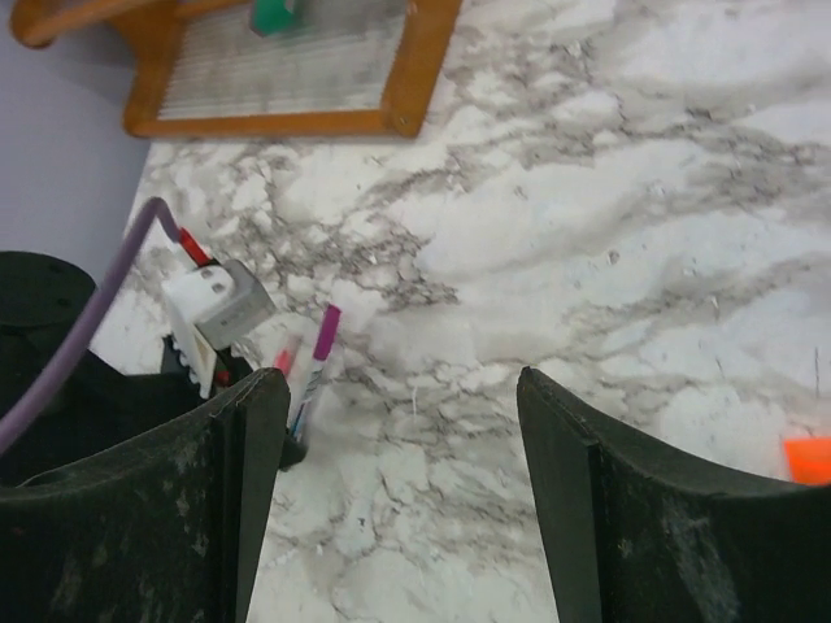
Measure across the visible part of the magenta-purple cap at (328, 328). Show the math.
Real size ≈ 4.3 cm
Edges: (320, 359), (334, 307)
Size in the image = sqrt((334 - 320)^2 + (359 - 307)^2) = 54 px
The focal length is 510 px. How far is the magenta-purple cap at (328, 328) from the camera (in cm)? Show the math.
Distance from the camera = focal length * real size / size in the image = 510 * 4.3 / 54 = 40.6 cm
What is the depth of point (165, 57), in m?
0.680
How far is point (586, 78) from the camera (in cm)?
32.8
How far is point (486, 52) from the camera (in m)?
0.381
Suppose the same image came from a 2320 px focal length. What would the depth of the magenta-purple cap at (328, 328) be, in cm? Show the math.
Distance from the camera = focal length * real size / size in the image = 2320 * 4.3 / 54 = 184.7 cm
